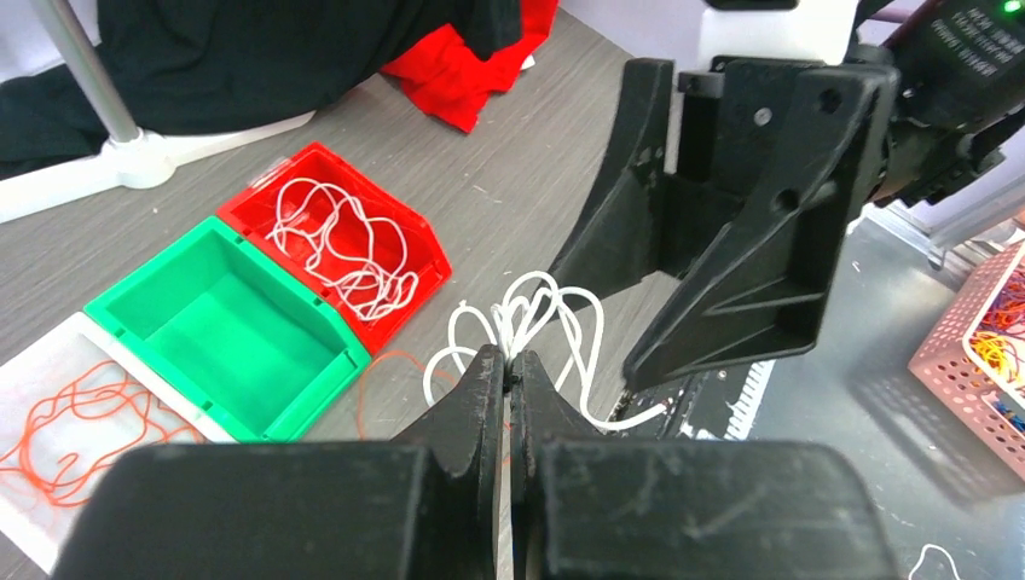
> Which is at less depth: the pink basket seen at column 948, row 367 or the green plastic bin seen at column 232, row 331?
green plastic bin
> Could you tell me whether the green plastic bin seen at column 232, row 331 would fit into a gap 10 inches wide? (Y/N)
Y.
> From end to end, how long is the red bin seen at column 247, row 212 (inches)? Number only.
7.3
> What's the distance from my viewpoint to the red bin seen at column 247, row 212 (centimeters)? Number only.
46.6
